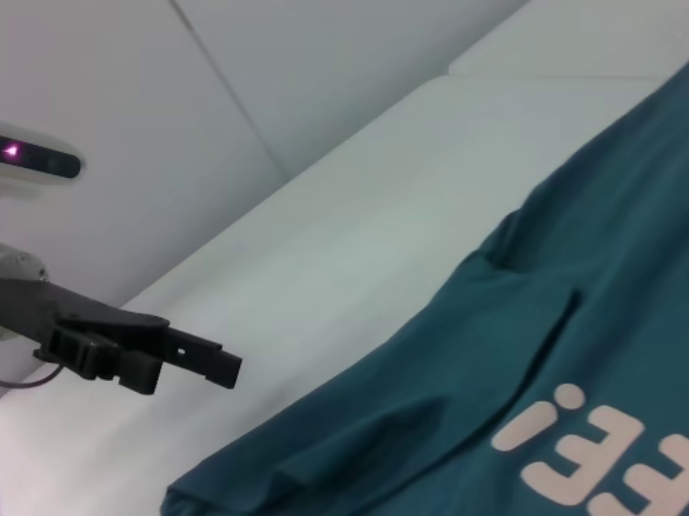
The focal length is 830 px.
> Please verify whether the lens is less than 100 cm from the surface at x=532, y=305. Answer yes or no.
yes
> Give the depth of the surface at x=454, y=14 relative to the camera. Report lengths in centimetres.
About 100.3 cm from the camera.
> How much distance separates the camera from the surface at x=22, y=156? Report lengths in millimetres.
Maybe 532 mm.
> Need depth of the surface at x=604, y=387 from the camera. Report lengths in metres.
That's 0.398 m.
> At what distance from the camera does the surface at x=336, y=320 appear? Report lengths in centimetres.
Roughly 61.4 cm from the viewpoint.
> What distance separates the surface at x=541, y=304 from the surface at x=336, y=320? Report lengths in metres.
About 0.196 m.
